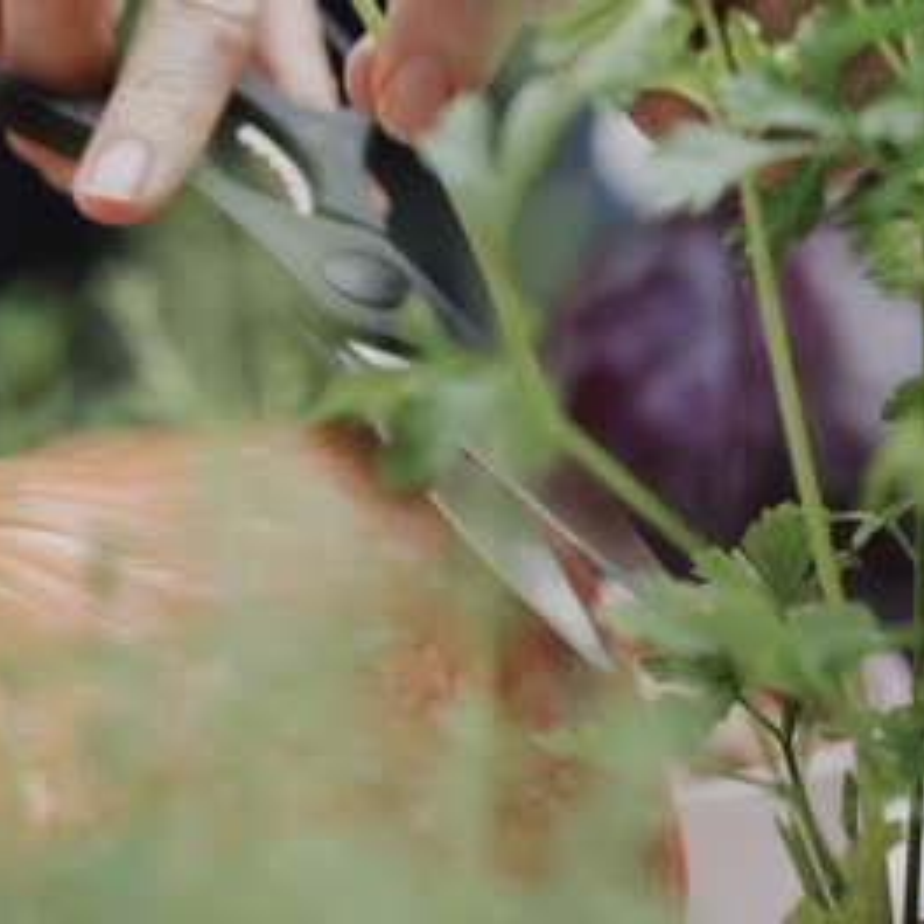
Calculate the distance from the scissors blade @ <516, 551> to point <47, 498>. In centimeters, please. Roughly is fine.
=> 8 cm
how far away is point <372, 533> from point <166, 148>
In centimeters, please. Roughly is fine.
=> 8 cm
From the camera, how far is the scissors blade @ <516, 551>? In centimeters, please. Roughly is fine.
=> 52 cm
